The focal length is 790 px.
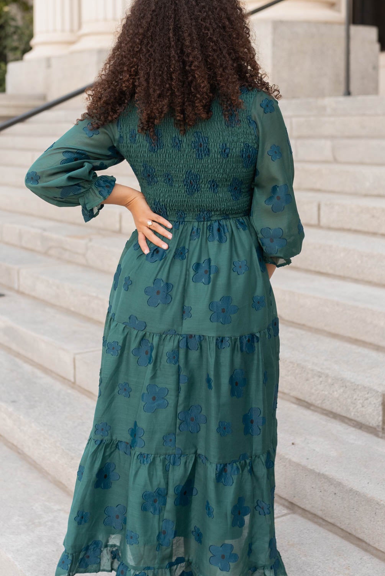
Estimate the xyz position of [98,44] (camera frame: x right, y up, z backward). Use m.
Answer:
(-1.19, 3.09, -10.02)

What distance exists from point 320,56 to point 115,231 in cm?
335

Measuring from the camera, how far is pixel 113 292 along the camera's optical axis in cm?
228

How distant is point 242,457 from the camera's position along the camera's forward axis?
2127 millimetres

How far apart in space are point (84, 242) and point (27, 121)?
459cm

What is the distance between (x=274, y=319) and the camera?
224cm

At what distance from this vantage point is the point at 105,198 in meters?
2.27

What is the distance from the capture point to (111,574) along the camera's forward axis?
2798mm

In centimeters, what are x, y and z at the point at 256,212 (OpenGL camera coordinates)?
(17, 21, -215)

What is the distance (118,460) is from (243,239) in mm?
713

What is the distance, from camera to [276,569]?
2.26 m

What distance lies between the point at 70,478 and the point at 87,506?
124cm

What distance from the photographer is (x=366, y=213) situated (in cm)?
467

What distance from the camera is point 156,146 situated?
2.09 m

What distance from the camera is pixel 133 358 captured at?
215 centimetres

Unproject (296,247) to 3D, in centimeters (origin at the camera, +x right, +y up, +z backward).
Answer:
(29, 11, -220)

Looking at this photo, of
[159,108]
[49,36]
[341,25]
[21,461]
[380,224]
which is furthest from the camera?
[49,36]

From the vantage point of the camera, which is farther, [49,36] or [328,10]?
[49,36]

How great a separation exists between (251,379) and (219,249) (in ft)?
1.17

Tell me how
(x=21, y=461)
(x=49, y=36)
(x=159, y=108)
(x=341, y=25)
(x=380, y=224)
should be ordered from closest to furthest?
(x=159, y=108)
(x=21, y=461)
(x=380, y=224)
(x=341, y=25)
(x=49, y=36)

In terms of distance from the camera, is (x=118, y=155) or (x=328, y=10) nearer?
(x=118, y=155)

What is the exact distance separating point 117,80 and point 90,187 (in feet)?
1.09

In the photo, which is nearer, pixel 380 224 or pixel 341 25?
pixel 380 224
